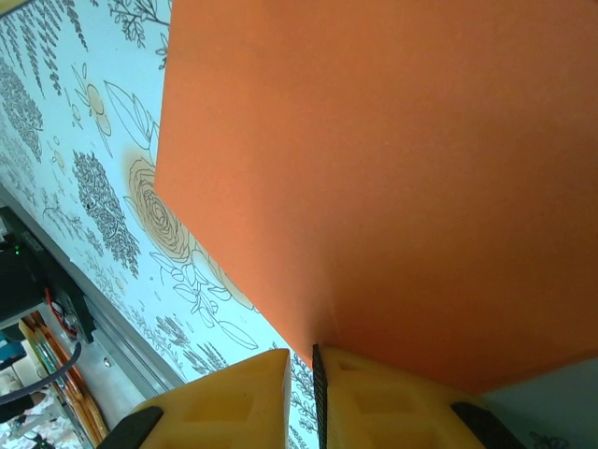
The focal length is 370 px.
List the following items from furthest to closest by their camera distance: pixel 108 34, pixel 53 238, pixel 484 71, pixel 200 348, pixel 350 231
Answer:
pixel 53 238, pixel 200 348, pixel 108 34, pixel 350 231, pixel 484 71

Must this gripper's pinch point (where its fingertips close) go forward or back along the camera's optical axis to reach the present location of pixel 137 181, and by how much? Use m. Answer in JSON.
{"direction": "forward", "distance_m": 0.035}

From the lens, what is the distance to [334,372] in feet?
0.244

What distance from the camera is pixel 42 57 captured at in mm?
142

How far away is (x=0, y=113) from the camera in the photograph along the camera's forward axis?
23.5cm

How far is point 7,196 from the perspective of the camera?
1.213 ft

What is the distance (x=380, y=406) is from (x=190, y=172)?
0.073m

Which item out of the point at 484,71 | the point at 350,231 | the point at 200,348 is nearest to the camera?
the point at 484,71

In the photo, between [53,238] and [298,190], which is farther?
[53,238]

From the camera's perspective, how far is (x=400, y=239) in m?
0.062

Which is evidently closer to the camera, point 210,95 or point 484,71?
point 484,71

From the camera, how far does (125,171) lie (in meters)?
0.132

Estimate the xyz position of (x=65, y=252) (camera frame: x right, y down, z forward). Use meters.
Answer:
(-0.181, 0.021, 0.276)

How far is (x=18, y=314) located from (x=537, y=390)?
1.389 feet

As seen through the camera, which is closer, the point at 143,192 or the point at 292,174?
the point at 292,174

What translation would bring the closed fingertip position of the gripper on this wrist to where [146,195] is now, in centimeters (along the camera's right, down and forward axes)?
(-5.6, -4.6, 3.5)

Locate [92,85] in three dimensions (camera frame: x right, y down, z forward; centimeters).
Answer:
(-7.0, -4.6, 12.1)

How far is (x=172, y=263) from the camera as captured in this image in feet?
0.449

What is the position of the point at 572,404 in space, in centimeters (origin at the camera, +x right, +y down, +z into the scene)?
(4.0, 2.7, 5.4)

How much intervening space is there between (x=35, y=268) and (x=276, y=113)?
372 mm

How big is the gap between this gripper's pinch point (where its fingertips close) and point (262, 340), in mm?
24

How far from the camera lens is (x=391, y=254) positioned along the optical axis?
0.064m

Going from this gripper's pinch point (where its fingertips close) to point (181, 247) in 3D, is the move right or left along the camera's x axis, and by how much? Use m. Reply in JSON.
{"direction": "left", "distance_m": 0.043}

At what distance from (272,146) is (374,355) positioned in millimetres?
49

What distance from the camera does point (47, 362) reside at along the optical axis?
2.225 ft

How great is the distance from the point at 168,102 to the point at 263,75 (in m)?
0.037

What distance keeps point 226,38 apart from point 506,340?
72 mm
